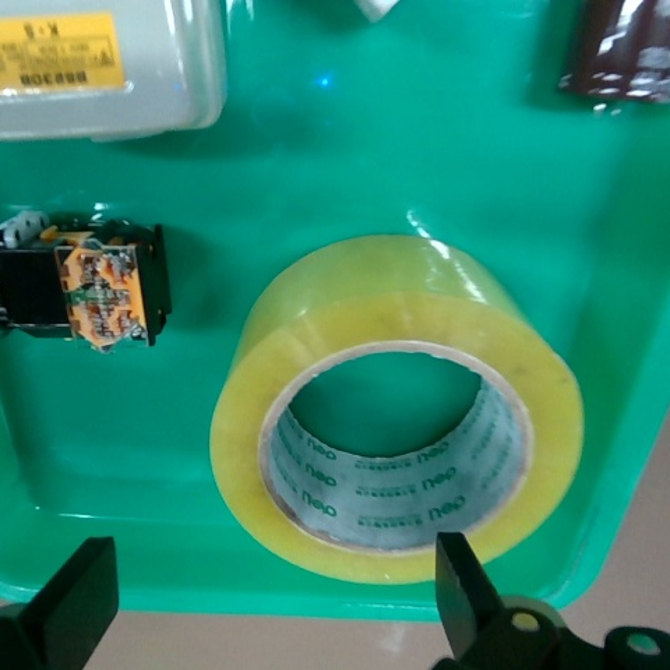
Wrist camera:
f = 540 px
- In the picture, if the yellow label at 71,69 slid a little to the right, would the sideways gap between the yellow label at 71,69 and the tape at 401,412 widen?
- No
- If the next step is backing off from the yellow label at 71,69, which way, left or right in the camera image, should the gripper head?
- Right
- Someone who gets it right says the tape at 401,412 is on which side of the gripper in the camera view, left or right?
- Right
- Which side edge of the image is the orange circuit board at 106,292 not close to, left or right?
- Right
